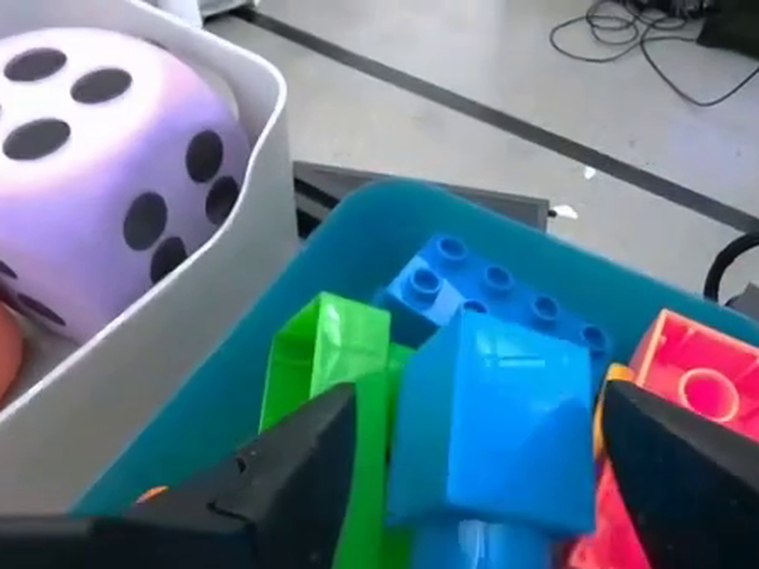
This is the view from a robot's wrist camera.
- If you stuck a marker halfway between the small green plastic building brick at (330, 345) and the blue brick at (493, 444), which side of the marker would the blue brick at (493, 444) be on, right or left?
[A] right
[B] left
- A
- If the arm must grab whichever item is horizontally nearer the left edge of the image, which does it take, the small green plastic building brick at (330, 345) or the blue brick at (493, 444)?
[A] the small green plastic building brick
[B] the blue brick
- A
